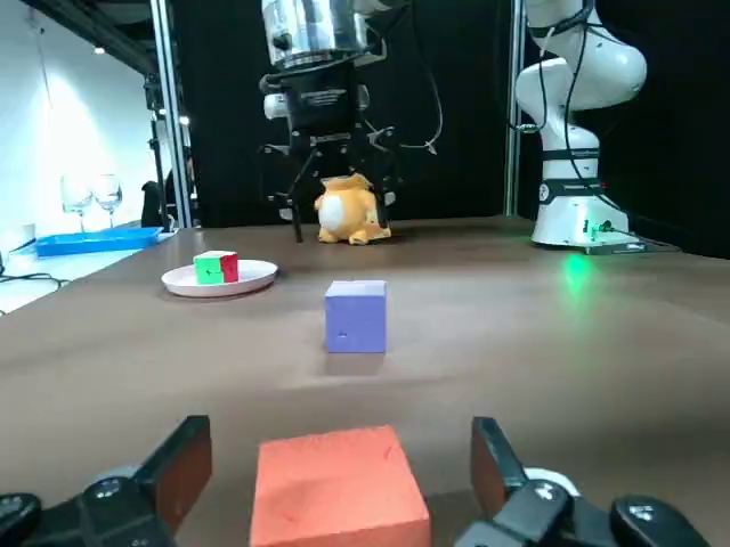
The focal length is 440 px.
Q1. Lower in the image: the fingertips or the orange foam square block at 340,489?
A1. The orange foam square block at 340,489

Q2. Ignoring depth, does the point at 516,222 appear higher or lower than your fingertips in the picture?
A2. Higher

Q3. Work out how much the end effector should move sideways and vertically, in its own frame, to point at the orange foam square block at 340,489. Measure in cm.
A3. 0.2cm to the left, then 3.1cm down

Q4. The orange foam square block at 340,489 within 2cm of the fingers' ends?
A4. Nope

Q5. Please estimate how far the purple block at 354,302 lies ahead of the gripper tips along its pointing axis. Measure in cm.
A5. 27.6cm

